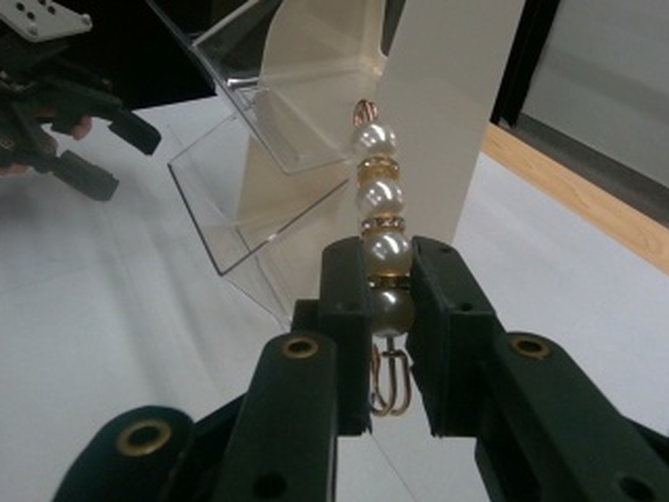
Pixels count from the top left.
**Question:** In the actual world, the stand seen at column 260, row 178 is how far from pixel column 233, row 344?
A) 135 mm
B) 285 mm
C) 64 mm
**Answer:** A)

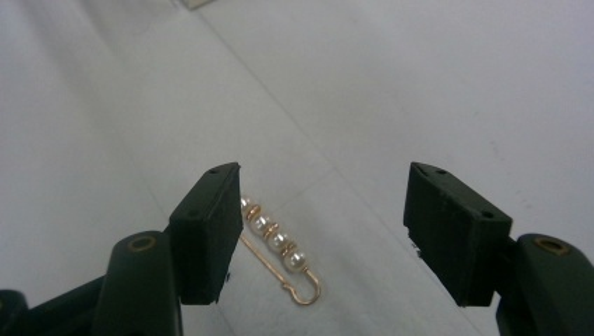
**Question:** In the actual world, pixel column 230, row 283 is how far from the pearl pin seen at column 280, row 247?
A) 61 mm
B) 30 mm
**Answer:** B)

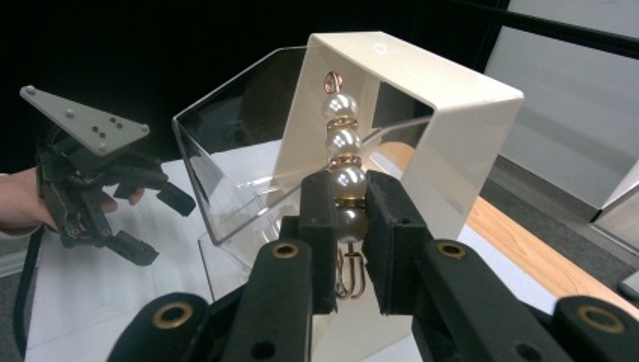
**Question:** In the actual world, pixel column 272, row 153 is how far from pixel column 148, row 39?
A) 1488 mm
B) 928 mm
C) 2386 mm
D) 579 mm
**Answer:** D)

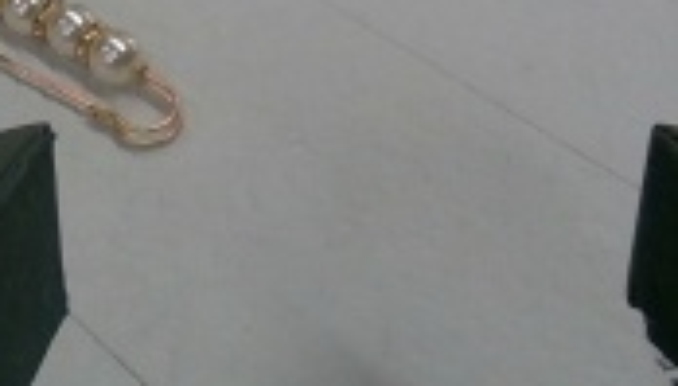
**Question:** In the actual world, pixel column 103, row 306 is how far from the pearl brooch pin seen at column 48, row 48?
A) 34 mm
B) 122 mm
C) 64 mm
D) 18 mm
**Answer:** C)

